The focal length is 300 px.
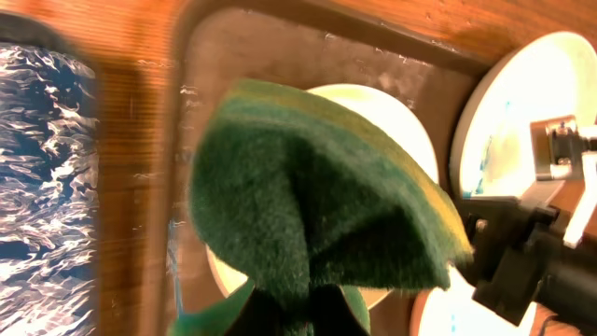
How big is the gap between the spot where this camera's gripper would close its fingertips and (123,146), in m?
0.139

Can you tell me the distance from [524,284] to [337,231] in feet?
0.569

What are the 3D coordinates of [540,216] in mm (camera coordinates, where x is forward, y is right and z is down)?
(197, 159, 31)

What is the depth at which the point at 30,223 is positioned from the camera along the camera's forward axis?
16.3 cm

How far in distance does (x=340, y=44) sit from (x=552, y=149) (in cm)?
15.6

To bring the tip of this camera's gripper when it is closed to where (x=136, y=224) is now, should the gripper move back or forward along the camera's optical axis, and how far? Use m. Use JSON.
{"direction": "forward", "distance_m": 0.093}

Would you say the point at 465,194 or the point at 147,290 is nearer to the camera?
the point at 147,290

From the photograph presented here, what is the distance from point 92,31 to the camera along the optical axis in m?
0.160

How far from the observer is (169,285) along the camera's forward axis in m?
0.204

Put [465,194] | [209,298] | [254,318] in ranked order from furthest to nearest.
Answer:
1. [465,194]
2. [209,298]
3. [254,318]

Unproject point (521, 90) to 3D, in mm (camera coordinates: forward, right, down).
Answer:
(277, 206, -73)

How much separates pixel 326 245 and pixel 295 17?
6.57 inches

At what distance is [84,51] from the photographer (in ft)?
0.524

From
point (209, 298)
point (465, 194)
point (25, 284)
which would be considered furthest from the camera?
point (465, 194)

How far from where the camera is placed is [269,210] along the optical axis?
7.9 cm

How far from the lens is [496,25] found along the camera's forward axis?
27.4cm

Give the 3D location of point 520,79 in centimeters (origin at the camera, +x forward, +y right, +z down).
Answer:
(27.0, 19.9, -8.0)

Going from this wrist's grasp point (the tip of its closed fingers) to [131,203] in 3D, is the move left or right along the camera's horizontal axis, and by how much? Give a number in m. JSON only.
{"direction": "left", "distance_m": 0.102}

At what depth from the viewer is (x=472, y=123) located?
0.259 meters

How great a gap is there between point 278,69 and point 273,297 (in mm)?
162

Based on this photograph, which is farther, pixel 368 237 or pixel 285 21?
pixel 285 21

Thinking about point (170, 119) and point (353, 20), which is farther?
point (353, 20)

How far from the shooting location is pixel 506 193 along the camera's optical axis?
0.319 metres

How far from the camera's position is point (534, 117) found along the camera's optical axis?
0.975 ft

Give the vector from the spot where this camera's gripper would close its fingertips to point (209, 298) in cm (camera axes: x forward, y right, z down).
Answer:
(12.2, -6.4, 6.0)

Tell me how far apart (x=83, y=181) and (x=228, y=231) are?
138 mm

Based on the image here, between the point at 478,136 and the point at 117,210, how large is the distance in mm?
293
